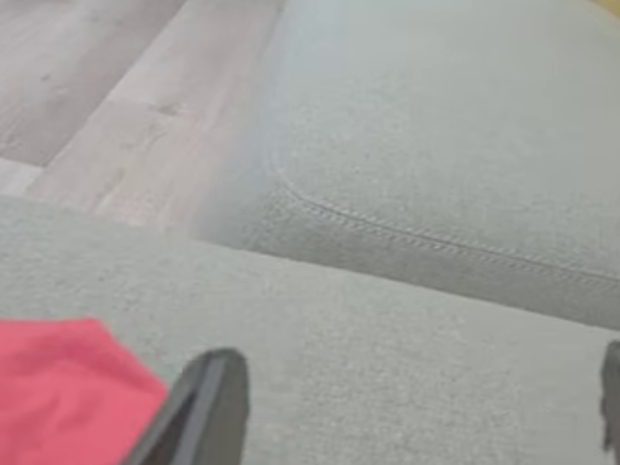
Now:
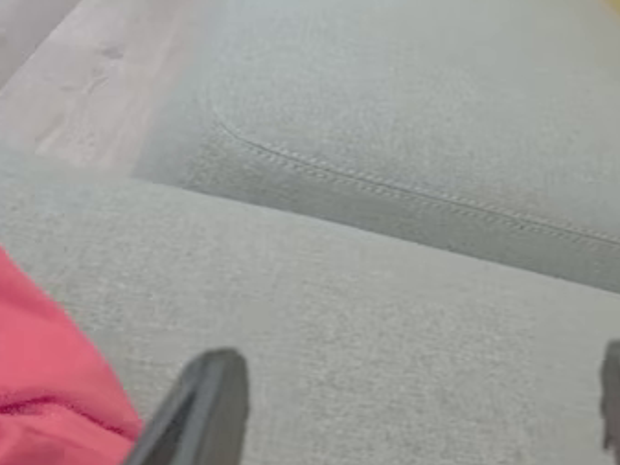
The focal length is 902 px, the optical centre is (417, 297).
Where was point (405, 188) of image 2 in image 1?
[463, 243]
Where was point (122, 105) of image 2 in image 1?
[178, 161]
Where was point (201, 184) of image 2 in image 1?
[265, 244]
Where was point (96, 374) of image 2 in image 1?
hidden
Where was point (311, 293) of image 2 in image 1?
[383, 355]
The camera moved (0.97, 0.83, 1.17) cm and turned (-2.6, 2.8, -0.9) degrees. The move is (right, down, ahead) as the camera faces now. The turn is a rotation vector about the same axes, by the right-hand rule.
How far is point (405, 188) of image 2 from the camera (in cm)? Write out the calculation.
Match in image 1: (463, 243)
Lens distortion: small
Without the rotation = (463, 243) rotated by (2.6, -2.8, 0.9) degrees = (420, 202)
Parallax in x = 420 - 405 = 15 px
Pixels from centre = 420 - 417 = 3 px
Depth = (focal length × move right - pixels from centre × move ahead) / parallax = (902 × 0.97 - 3 × 1.17) / 15 = (874.94 - 3.51) / 15 = 871.43 / 15 = 58.1 cm
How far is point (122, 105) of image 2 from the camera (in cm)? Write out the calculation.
Match in image 1: (178, 161)
Lens distortion: small
Without the rotation = (178, 161) rotated by (2.6, -2.8, 0.9) degrees = (131, 112)
Parallax in x = 131 - 122 = 9 px, too small to triangulate
Depth by eye ≈ 131.6 cm
